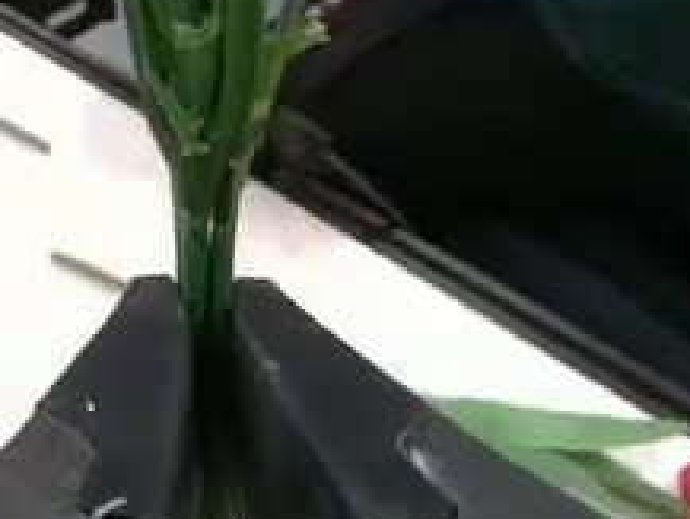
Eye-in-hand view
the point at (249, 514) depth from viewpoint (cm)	9.0
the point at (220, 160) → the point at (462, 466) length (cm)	3.9
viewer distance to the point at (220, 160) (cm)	9.7
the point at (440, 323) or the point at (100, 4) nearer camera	point at (440, 323)
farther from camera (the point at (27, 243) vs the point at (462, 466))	point at (27, 243)
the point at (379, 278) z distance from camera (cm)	48.6
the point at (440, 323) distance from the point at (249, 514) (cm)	37.9
